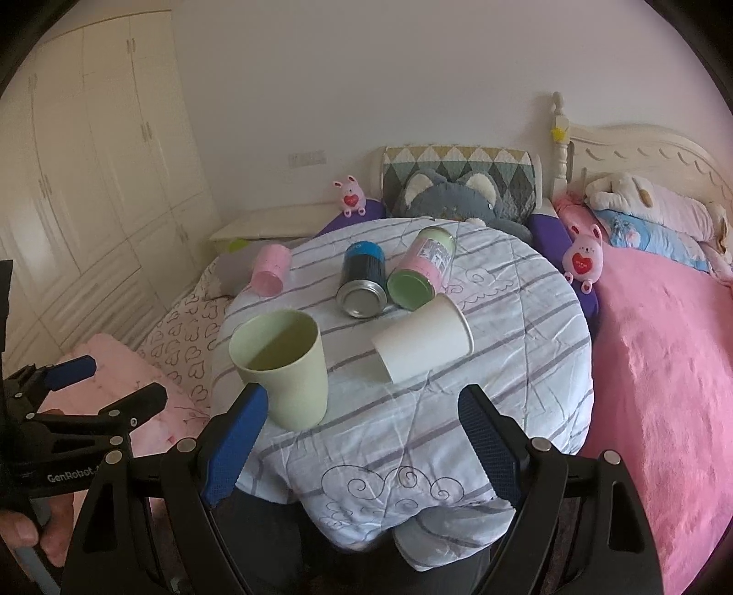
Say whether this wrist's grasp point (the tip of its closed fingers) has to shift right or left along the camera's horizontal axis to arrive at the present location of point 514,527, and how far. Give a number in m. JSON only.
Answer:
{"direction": "right", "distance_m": 0.033}

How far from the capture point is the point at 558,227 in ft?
2.63

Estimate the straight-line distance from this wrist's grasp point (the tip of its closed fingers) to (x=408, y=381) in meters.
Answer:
0.17

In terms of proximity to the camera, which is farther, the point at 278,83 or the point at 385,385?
the point at 278,83

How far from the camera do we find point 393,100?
1.06 meters

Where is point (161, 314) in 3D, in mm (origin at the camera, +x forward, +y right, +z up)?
(1659, -1431, -1)

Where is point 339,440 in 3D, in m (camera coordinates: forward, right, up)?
(0.250, -0.022, -0.120)

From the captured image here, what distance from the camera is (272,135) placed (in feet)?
4.64

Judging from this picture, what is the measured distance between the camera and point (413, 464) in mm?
220

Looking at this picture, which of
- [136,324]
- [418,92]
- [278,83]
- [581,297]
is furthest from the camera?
[136,324]

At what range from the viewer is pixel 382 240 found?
1.821 ft

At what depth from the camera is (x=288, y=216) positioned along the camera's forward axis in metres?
1.58

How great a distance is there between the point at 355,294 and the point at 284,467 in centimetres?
22.3

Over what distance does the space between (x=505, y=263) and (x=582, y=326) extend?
0.17m

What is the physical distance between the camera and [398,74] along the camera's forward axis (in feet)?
3.14

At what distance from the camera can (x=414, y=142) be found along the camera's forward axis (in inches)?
46.23

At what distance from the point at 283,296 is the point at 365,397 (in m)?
0.24

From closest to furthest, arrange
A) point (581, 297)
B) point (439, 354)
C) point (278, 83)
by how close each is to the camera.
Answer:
1. point (439, 354)
2. point (581, 297)
3. point (278, 83)

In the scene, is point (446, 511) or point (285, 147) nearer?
point (446, 511)

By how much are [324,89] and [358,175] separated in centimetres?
53.7

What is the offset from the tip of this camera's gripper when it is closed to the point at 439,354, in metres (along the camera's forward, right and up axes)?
(0.139, 0.074, -0.003)

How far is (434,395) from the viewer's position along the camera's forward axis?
10.67 inches

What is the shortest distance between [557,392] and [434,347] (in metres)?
0.15

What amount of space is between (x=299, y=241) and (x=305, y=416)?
3.645 feet

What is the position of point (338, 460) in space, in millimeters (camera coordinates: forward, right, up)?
(237, -21, -135)

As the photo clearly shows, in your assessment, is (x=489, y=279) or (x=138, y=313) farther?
(x=138, y=313)

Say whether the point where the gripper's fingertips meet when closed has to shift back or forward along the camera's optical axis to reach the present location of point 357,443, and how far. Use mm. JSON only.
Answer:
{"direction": "forward", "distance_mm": 116}
